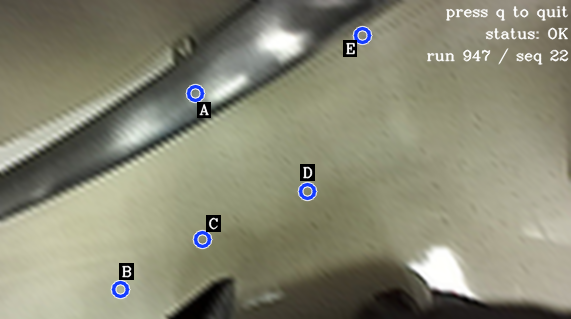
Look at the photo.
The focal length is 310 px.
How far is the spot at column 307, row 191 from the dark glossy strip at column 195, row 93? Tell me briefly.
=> Straight line: 483 millimeters.
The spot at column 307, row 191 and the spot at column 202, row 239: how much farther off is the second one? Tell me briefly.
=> My estimate is 114 millimeters.
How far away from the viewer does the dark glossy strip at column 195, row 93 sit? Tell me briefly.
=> Looks like 304 millimeters.
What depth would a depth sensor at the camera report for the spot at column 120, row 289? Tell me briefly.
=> Roughly 973 millimeters from the viewpoint.
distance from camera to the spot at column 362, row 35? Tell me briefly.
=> It's roughly 699 millimeters from the lens.
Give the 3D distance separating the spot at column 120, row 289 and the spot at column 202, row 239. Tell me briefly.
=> About 369 millimeters, straight-line.
